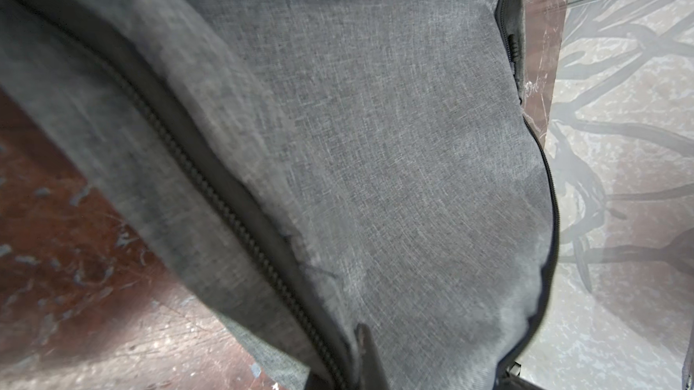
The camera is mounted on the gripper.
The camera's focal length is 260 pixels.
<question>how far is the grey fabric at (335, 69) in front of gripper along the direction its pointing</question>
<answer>54 mm</answer>
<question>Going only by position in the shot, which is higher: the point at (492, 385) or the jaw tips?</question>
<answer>The jaw tips</answer>
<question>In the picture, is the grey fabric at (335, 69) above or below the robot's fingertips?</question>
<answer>Above</answer>
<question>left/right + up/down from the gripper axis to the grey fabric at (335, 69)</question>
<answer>5 mm left, then 81 mm up</answer>
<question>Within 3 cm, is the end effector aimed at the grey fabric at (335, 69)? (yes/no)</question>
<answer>No</answer>
